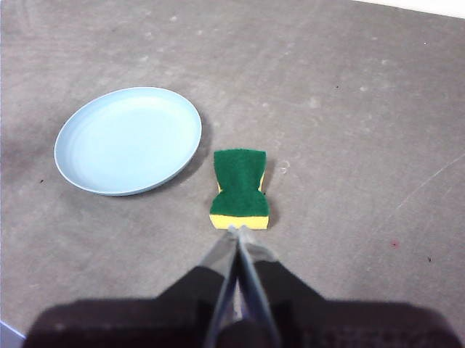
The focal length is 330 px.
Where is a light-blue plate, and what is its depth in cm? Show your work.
Location: (133, 138)
Edges: (56, 165), (199, 118)
Apparent span = √((199 - 56)² + (165 - 118)²) = 151 px
True span ≈ 19.9 cm
Depth = focal length · true span / apparent span = 330 · 19.9 / 151 = 43.5 cm
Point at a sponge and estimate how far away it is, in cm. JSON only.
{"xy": [240, 204], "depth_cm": 37.1}
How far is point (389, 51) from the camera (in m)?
0.578
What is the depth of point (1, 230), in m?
0.400
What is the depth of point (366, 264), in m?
0.358
